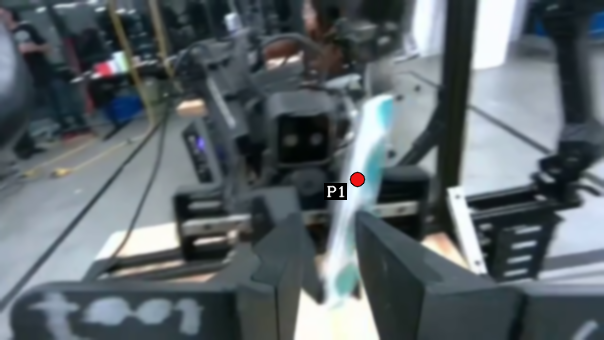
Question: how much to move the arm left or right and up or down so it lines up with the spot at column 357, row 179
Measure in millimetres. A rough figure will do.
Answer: right 8, up 17

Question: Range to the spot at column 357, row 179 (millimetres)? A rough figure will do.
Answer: 106

